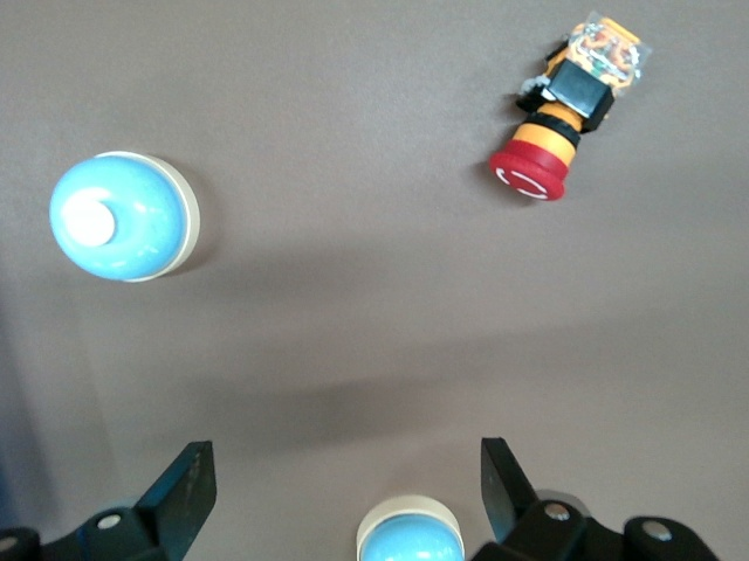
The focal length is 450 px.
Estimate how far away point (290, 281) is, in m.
0.24
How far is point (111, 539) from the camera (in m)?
0.10
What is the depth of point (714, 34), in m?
0.22
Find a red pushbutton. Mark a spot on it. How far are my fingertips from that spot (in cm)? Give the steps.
Where the fingertips would meet: pixel (347, 447), depth ~ 16.4 cm
Red pushbutton: pixel (523, 166), depth ~ 19.8 cm
Forward = object depth - fingertip depth = 19.8 - 16.4 = 3.4 cm
Right of the fingertips ~ 7.5 cm
Down from the fingertips ~ -11.1 cm
Distance = sqrt(forward**2 + right**2 + down**2) = sqrt(3.4**2 + 7.5**2 + (-11.1)**2) = 13.8 cm
